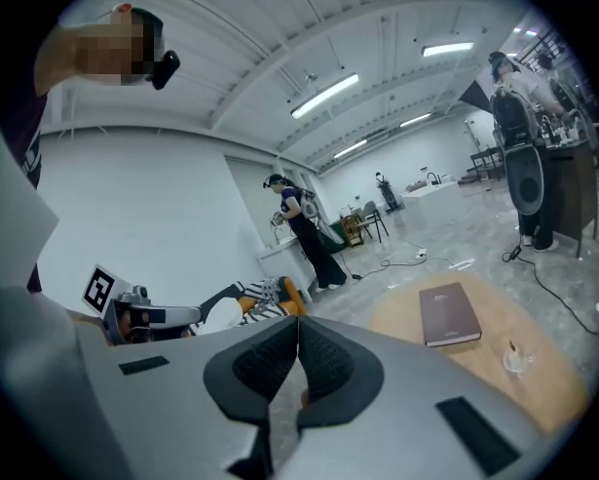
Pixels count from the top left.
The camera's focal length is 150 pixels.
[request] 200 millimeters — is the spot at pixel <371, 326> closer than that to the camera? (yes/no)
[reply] no
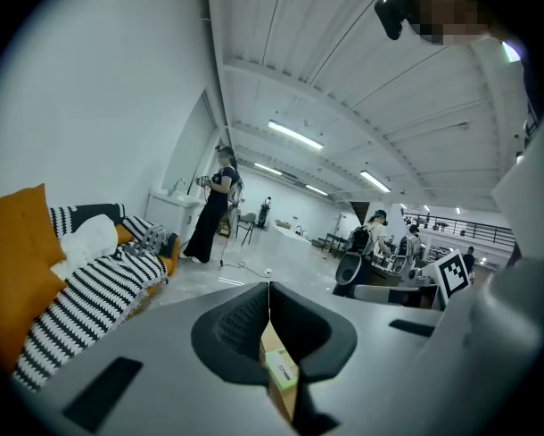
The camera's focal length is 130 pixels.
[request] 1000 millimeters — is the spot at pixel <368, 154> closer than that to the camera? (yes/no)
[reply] no
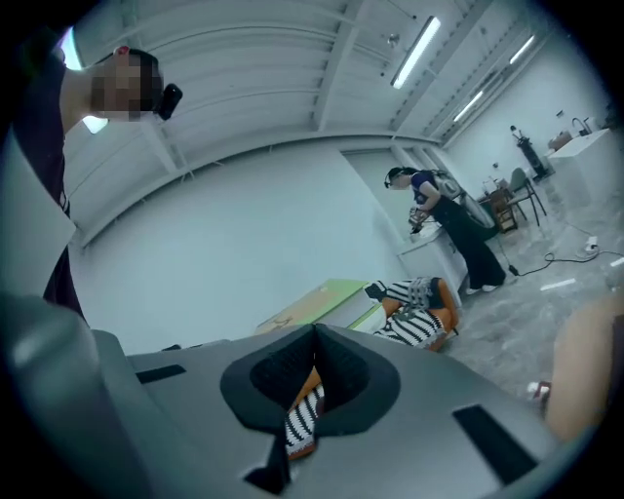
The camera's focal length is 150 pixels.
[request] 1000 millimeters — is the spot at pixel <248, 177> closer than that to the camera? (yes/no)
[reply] no
